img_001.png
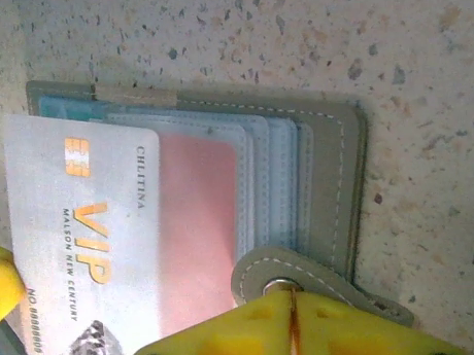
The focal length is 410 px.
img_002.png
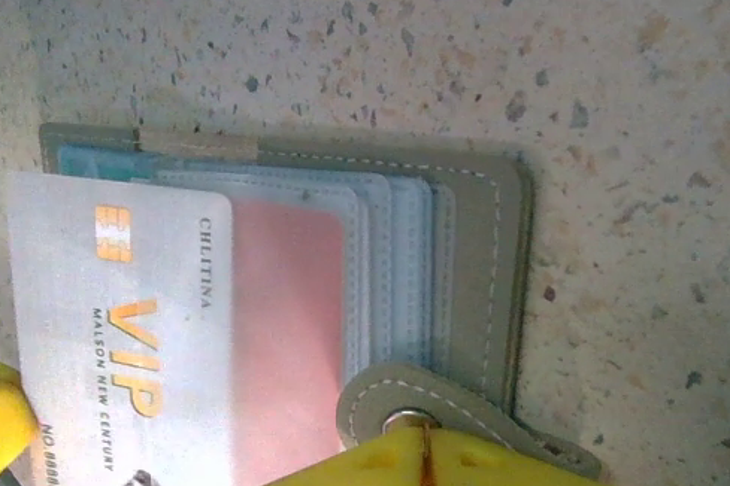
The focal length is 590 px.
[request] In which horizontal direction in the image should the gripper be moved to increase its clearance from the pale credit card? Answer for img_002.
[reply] right
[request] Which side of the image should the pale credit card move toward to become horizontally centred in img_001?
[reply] right
